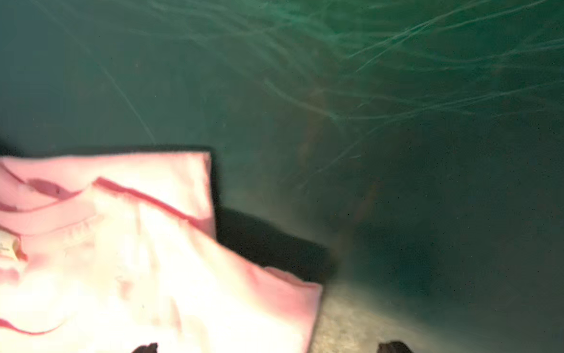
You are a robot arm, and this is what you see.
Question: Depth to the spot at pixel (266, 65), please.
Answer: about 16.1 centimetres

Question: Of the spot at pixel (90, 150) and the spot at pixel (506, 10), which sits deeper in the scene?
Answer: the spot at pixel (90, 150)

Question: Please report the distance between the lens and the spot at pixel (561, 104).
Answer: about 12.7 centimetres

Question: Can you see whether the spot at pixel (328, 208) or the spot at pixel (79, 235) is farther from the camera?
Answer: the spot at pixel (79, 235)

Question: What distance is the spot at pixel (424, 116) from the camera at?
Answer: about 14.0 centimetres

